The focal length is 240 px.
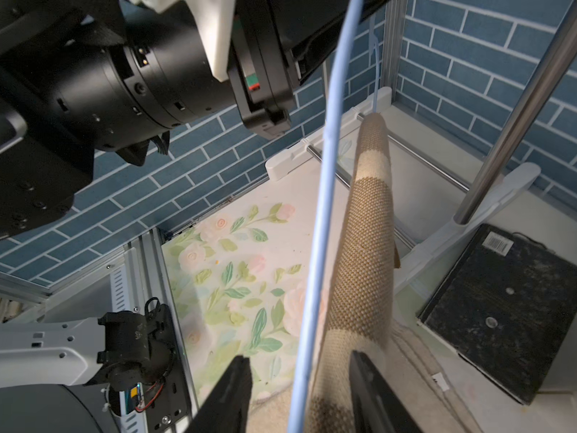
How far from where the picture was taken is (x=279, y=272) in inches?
19.38

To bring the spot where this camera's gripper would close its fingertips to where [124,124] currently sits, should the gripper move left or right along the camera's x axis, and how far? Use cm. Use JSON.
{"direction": "left", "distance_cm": 9.4}

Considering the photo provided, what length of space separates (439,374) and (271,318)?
275mm

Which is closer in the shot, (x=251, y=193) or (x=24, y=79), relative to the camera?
(x=24, y=79)

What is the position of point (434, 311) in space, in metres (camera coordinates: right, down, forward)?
(0.230, 0.140, 0.375)

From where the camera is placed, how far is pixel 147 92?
12.9 centimetres

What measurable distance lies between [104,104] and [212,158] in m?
0.47

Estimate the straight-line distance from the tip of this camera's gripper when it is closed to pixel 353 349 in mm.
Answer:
24

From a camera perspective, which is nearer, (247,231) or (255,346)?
(255,346)

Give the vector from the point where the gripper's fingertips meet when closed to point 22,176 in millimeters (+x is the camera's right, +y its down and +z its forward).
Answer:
(-131, -72, 27)

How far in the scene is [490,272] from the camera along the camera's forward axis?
388 mm

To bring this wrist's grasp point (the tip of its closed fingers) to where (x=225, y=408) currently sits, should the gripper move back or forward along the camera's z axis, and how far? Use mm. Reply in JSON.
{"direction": "back", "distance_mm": 28}

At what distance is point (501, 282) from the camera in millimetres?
378

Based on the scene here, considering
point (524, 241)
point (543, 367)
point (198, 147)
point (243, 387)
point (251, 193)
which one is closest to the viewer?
point (243, 387)

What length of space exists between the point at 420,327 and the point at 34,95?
47.9 centimetres

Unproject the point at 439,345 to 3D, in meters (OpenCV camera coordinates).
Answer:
(0.235, 0.187, 0.367)

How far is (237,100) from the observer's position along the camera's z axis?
0.12 m

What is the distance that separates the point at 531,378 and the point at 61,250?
2.905ft

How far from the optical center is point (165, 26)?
121 millimetres

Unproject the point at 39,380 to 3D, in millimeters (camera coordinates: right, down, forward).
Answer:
(-273, 167, 266)

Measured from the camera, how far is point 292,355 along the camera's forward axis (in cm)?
40.5

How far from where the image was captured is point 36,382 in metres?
0.27

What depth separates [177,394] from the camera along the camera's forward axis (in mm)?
406

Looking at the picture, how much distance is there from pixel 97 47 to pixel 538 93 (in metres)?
0.34

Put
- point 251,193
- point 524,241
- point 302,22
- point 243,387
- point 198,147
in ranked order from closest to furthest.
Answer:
point 243,387 < point 302,22 < point 524,241 < point 198,147 < point 251,193

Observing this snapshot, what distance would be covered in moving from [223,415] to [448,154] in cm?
65.1

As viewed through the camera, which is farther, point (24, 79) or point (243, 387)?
point (24, 79)
